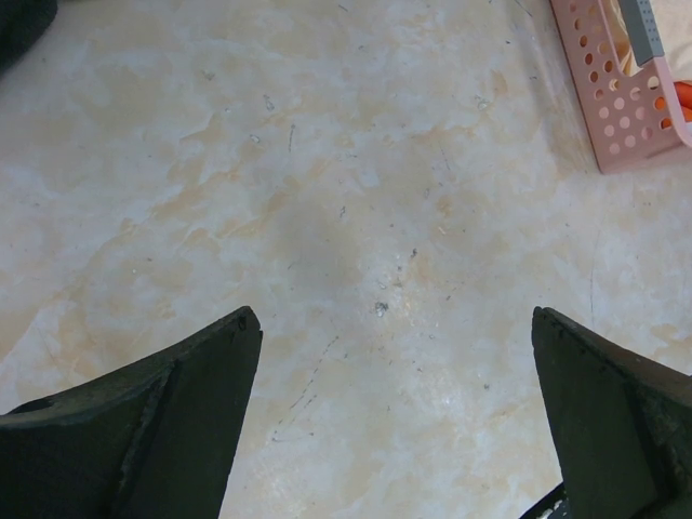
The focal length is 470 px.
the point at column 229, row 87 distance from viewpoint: 29 cm
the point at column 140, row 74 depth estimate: 28 cm
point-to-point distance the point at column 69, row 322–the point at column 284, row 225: 12 cm
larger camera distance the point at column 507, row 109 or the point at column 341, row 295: the point at column 507, row 109
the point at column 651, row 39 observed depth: 28 cm
